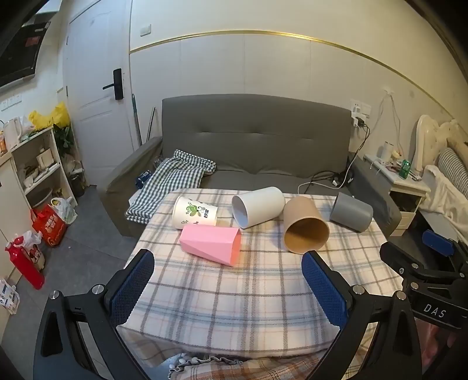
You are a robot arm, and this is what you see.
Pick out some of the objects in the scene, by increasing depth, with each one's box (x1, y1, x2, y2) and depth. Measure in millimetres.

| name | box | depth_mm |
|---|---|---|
| checkered cloth | [119, 189, 401, 379] | 234 |
| pink cup | [179, 224, 241, 266] | 271 |
| white paper cup | [172, 196, 218, 229] | 334 |
| white paper cup | [231, 187, 285, 229] | 335 |
| gray cylindrical container | [330, 193, 373, 232] | 339 |
| brown cylindrical container | [283, 196, 329, 254] | 352 |
| checkered cloth | [125, 150, 216, 224] | 911 |
| gray sofa | [98, 94, 401, 237] | 958 |

